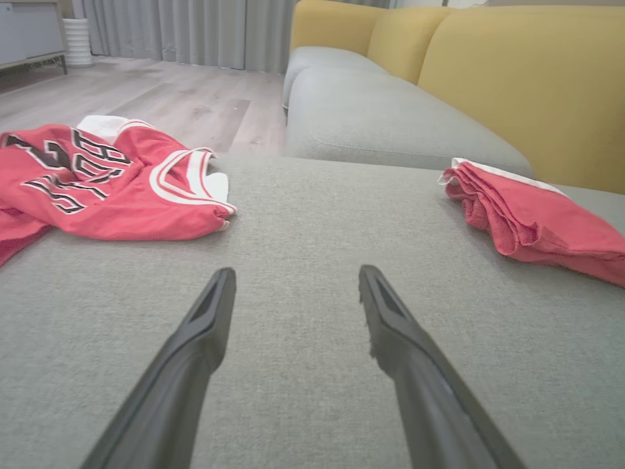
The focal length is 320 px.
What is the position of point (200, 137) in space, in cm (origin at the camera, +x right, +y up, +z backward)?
(-56.5, 49.3, -159.9)

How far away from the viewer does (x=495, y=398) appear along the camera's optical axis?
0.653 ft

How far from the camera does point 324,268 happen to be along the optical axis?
266mm

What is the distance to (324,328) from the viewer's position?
0.220 meters

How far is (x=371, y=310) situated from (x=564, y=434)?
7.73 inches

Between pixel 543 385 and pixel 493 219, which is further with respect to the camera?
pixel 493 219

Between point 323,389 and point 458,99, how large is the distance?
1.316 meters

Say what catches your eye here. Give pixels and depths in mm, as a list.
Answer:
- garment (537, 225): 274 mm

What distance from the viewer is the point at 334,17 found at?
2.575 metres

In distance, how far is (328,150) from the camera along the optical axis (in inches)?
27.55

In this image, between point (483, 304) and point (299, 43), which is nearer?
point (483, 304)

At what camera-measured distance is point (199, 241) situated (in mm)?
274

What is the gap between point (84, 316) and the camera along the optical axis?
0.663 feet

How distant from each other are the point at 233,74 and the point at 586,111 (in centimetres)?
315.1

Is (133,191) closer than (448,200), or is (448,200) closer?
(133,191)

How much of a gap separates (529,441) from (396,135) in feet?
2.157

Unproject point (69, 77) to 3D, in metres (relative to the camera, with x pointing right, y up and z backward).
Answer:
(-1.866, 1.209, -2.332)

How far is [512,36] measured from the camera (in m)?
0.977
